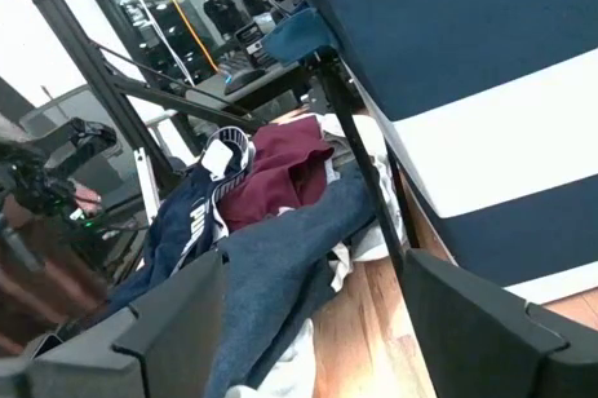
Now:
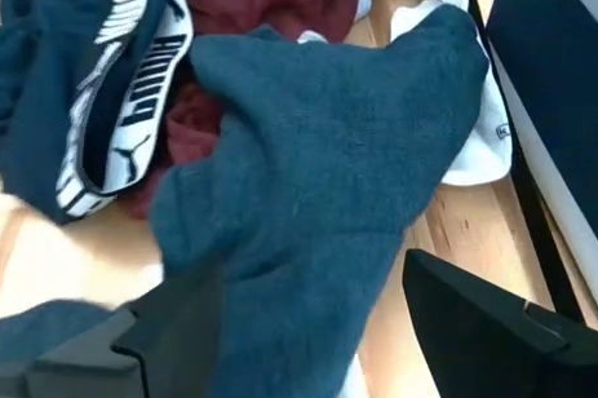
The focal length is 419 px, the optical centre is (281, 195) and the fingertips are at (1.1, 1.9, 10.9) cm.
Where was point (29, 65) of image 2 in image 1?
[151, 276]
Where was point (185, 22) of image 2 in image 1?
[224, 229]
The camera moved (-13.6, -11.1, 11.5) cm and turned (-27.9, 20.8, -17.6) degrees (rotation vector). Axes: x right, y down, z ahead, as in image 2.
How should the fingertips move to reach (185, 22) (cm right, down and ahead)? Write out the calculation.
In image 1: (224, 229)
Lens distortion: small
Without the rotation = (224, 229) rotated by (27.9, -20.8, 17.6) degrees = (64, -48)
Shift in x = 64 - 185 = -121 px
Pixels from centre = 64 - 281 = -217 px
Depth = (focal length * move right - pixels from centre * move ahead) / shift = (419 * (-13.6) - (-217) * 11.5) / (-121) = (-5698.4 - (-2495.5)) / (-121) = -3202.9 / (-121) = 26.5 cm
Right of the camera = (x - centre x) * depth / focal length = (185 - 281) * 26.5 / 419 = -6.1 cm
Down from the camera = (y - centre y) * depth / focal length = (22 - 195) * 26.5 / 419 = -10.9 cm
Offset = (right, down, depth) - fingertips = (-6.1, -10.9, 26.5) - (1.1, 1.9, 10.9) = (-7.2, -12.8, 15.6) cm
Between the fingers? no
